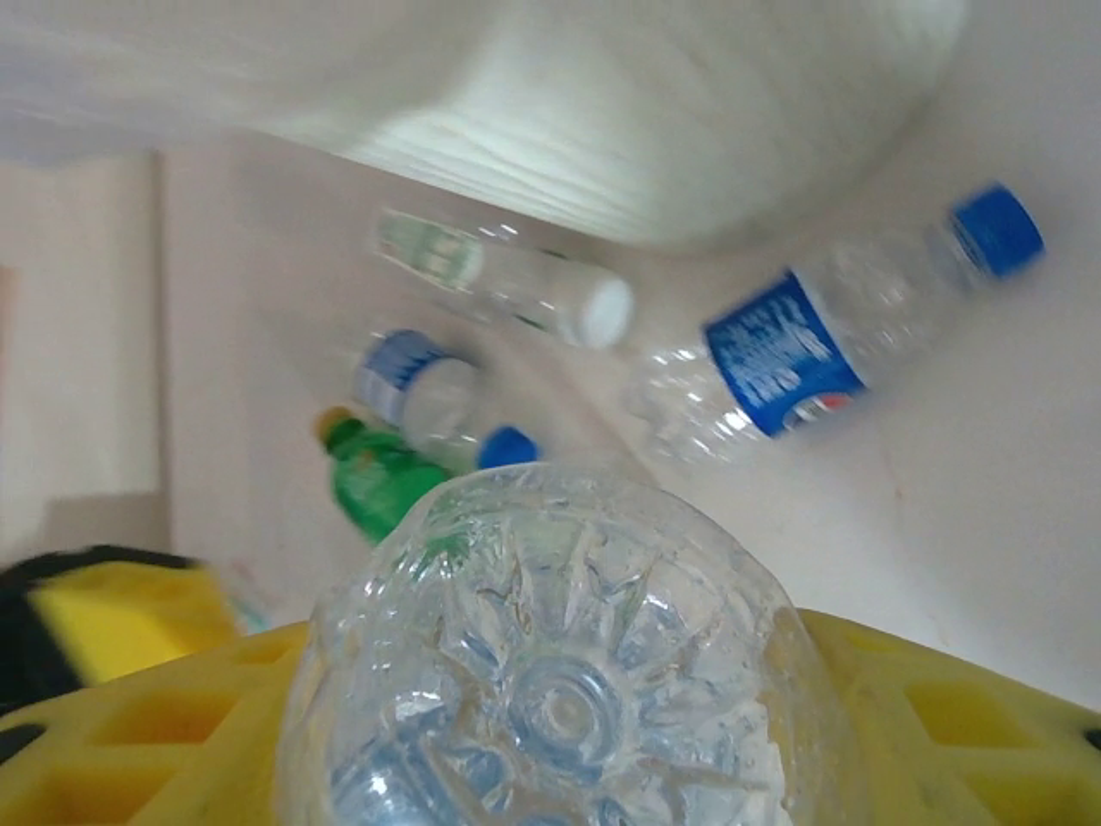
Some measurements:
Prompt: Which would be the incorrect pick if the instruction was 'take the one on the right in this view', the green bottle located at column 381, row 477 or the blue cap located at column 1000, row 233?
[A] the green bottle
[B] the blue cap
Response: A

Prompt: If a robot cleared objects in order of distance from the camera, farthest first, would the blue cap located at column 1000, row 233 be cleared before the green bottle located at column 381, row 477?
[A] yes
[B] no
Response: B

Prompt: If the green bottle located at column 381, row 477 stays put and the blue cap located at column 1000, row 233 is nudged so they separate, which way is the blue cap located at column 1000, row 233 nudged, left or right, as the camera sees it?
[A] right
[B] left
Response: A

